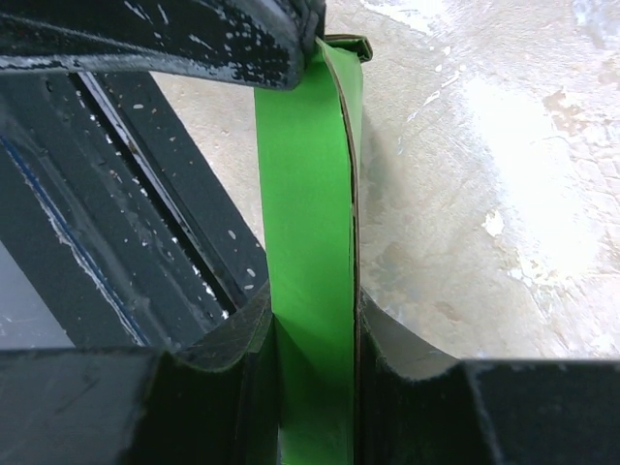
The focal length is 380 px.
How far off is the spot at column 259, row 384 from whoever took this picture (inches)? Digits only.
3.1
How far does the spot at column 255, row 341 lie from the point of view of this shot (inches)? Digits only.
3.3
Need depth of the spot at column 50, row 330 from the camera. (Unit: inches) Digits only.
9.9
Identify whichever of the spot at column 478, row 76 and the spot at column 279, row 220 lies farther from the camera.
spot at column 478, row 76
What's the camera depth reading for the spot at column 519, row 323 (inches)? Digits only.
7.3
